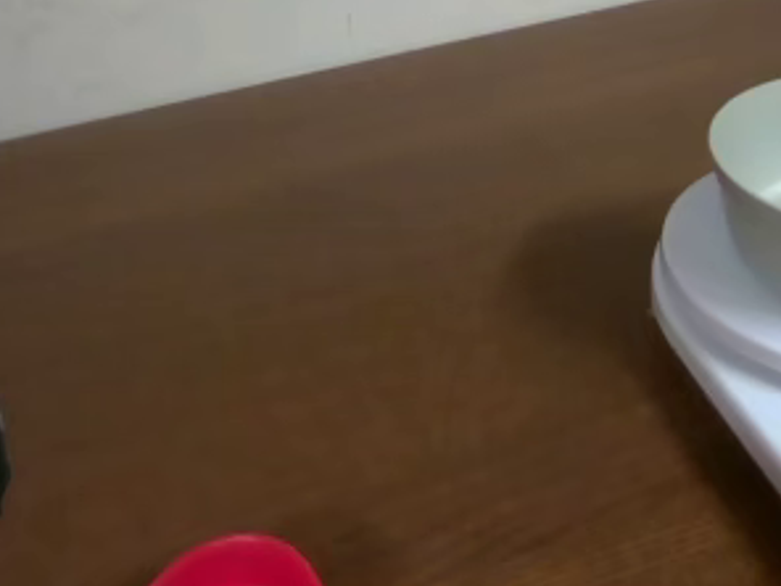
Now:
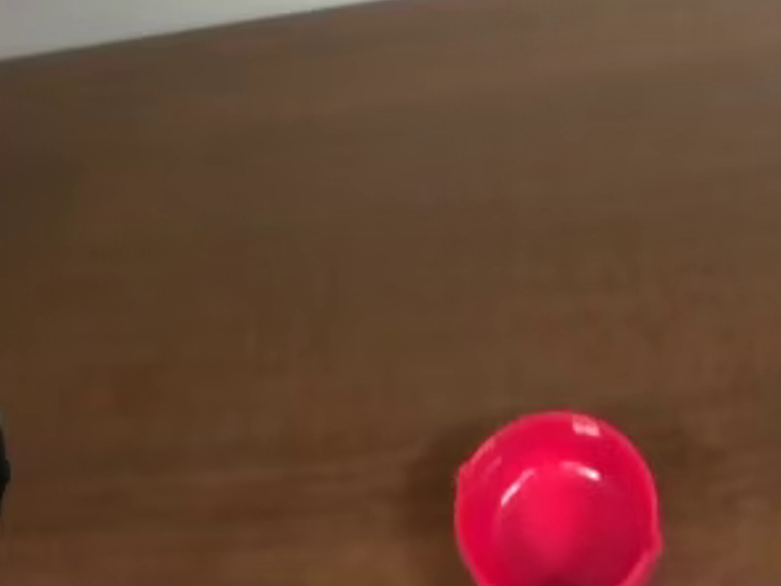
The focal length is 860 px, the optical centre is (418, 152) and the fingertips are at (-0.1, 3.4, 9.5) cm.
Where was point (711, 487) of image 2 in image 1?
[396, 582]
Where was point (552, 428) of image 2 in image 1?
[226, 556]
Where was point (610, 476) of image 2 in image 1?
out of view
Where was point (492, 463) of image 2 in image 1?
out of view
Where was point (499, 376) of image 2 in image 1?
[192, 497]
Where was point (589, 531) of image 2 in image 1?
out of view
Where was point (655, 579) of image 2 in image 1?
out of view
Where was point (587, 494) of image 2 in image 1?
out of view
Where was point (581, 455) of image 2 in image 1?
[254, 580]
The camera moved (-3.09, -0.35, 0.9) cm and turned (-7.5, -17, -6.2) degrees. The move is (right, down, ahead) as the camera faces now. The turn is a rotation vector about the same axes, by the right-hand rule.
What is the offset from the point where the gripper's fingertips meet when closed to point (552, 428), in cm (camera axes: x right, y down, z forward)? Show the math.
Same point in image 1: (226, 556)
Lens distortion: small
Corrected for the turn = (226, 556) rotated by (7.5, 17, 6.2) degrees = (454, 409)
Disparity in x = 454 − 552 = -98 px
Pixels from centre = 454 − 418 = 36 px
Depth = (focal length × move right − pixels from centre × move ahead) / disparity = (860 × (-3.09) − 36 × 0.9) / (-98) = (-2657.4 − 32.4) / (-98) = -2689.8 / (-98) = 27.4 cm
Right of the camera = (x − centre x) × depth / focal length = (552 − 418) × 27.4 / 860 = 4.3 cm
Down from the camera = (y − centre y) × depth / focal length = (428 − 152) × 27.4 / 860 = 8.8 cm
Offset = (right, down, depth) − fingertips = (4.3, 8.8, 27.4) − (-0.1, 3.4, 9.5) = (4.4, 5.4, 17.9) cm
Is that point where the fingertips would close? no
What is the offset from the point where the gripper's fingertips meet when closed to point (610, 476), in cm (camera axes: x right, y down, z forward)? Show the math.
Same point in image 1: out of view, so can't triangulate
Estimated depth ≈ 26.2 cm
Right of the camera = (x − centre x) × depth / focal length = (610 − 418) × 26.2 / 860 = 5.8 cm
Down from the camera = (y − centre y) × depth / focal length = (476 − 152) × 26.2 / 860 = 9.9 cm
Offset = (right, down, depth) − fingertips = (5.8, 9.9, 26.2) − (-0.1, 3.4, 9.5) = (5.9, 6.5, 16.7) cm
Is that point where the fingertips would close? no
